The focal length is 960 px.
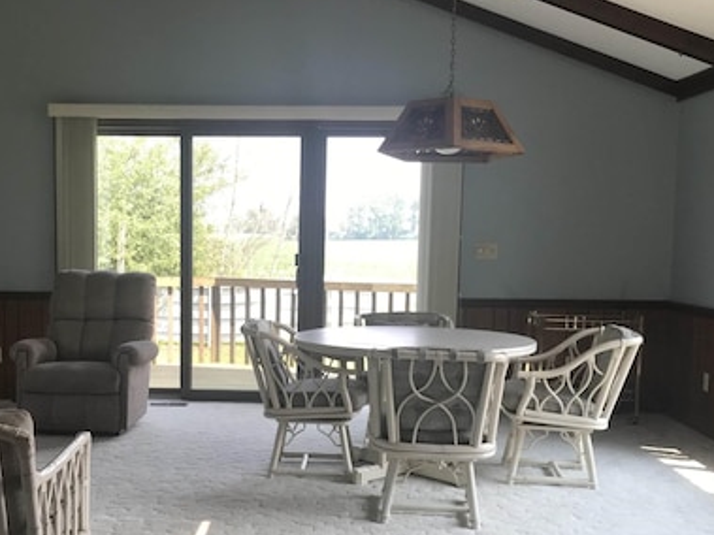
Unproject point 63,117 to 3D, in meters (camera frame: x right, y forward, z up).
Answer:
(-1.99, 6.47, 1.02)

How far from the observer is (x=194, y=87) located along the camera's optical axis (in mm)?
6571

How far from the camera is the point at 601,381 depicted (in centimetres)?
448

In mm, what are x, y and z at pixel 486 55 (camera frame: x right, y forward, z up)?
(856, 6659, 1405)

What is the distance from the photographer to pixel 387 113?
6.55 meters

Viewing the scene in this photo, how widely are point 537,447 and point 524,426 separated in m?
0.99

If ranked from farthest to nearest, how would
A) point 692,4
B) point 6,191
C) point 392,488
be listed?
point 6,191 → point 692,4 → point 392,488

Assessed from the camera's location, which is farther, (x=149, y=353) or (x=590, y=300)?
(x=590, y=300)

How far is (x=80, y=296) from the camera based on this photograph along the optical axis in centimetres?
586

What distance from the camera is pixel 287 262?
6.75m

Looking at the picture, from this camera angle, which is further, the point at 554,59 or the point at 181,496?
the point at 554,59

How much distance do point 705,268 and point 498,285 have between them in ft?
4.26

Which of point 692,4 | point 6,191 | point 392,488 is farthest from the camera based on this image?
point 6,191

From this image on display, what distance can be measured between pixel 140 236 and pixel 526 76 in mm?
2843

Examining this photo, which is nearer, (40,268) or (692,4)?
(692,4)

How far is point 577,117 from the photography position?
6.69 m

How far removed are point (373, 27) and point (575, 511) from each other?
12.1ft

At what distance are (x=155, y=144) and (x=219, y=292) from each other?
113cm

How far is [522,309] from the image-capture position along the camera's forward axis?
21.9ft

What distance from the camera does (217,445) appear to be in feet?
17.4

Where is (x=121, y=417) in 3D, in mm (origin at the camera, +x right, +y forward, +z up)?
(-1346, 5379, -855)

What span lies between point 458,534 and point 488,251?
10.3 ft

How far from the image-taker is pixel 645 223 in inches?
266
